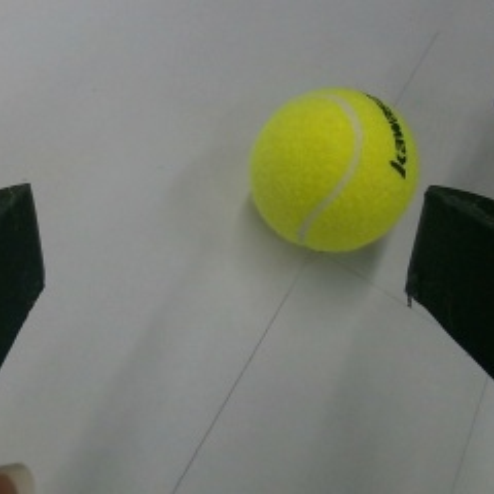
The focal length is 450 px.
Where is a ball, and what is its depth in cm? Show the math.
Position in the image: (332, 171)
Opposite edges: (259, 133), (407, 207)
Size in the image = √((407 - 259)² + (207 - 133)²) = 165 px
Physical size ≈ 6.3 cm
Depth = focal length × physical size / size in the image = 450 × 6.3 / 165 = 17.2 cm
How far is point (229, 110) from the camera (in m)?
0.242
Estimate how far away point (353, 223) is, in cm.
16.5
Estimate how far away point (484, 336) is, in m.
0.078
